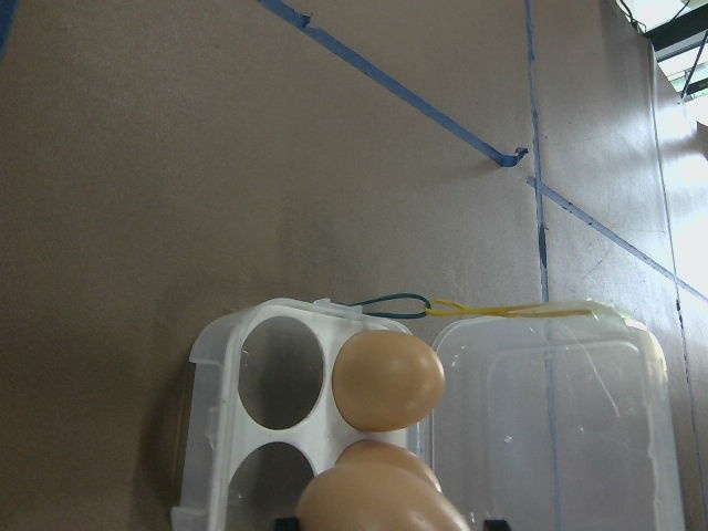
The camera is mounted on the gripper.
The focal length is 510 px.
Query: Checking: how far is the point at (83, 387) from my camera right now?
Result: 17.5 cm
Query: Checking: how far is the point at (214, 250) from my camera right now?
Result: 21.9 cm
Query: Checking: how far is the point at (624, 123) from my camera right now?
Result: 68.6 cm
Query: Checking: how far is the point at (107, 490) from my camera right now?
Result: 17.5 cm
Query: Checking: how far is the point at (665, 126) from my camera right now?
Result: 85.2 cm
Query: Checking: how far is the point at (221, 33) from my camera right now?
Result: 24.2 cm
